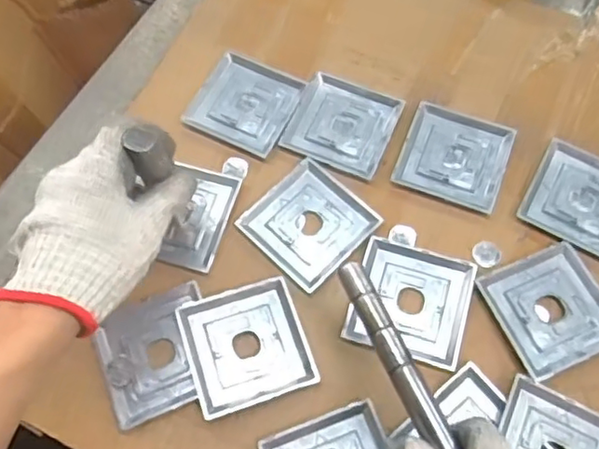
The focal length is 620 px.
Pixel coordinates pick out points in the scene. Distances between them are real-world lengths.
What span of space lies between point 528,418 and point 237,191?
0.29 metres

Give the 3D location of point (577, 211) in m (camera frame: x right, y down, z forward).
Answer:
(0.238, -0.011, 0.526)

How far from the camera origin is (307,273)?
509 mm

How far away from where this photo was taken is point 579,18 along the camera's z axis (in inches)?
24.24

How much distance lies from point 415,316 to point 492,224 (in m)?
0.11

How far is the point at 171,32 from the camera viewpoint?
24.48 inches

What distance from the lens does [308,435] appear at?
46.1 centimetres

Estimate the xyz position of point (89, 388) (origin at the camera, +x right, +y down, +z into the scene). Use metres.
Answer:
(-0.160, 0.126, 0.476)

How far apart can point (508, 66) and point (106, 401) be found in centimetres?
46.7

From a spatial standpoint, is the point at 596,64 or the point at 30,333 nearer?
the point at 30,333

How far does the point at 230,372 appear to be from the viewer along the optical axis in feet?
1.55

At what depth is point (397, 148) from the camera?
55.3 centimetres

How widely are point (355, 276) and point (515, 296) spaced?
15.4 centimetres

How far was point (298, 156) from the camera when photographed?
0.55 m

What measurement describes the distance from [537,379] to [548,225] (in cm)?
13.4

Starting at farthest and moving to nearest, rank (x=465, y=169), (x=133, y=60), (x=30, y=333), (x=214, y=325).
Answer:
1. (x=133, y=60)
2. (x=465, y=169)
3. (x=214, y=325)
4. (x=30, y=333)

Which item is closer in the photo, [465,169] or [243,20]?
[465,169]

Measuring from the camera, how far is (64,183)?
40.3cm

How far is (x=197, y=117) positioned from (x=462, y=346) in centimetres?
30.8

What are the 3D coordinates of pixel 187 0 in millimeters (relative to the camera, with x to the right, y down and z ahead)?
(-115, -232, 641)

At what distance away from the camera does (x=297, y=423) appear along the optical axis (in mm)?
464

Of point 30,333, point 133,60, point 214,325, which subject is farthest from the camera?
point 133,60
